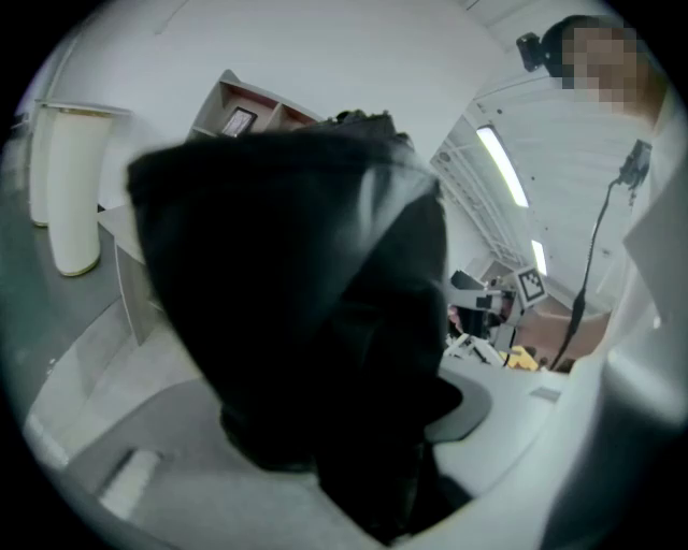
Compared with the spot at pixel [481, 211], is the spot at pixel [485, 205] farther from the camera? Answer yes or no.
no
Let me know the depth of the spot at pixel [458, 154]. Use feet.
6.3 ft
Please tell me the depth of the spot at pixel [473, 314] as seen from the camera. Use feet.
0.8 ft
